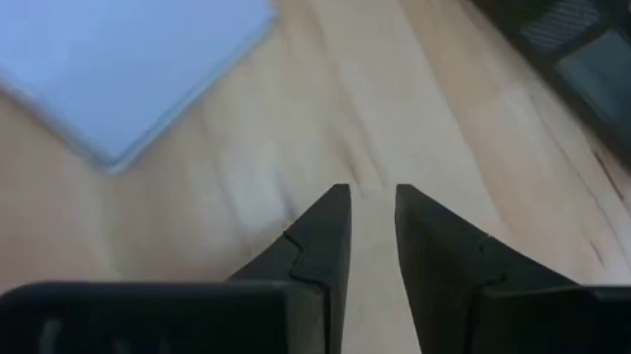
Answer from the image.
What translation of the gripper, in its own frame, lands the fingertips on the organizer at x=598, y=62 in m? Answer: 0.138 meters to the right / 0.009 meters up / 0.133 meters forward
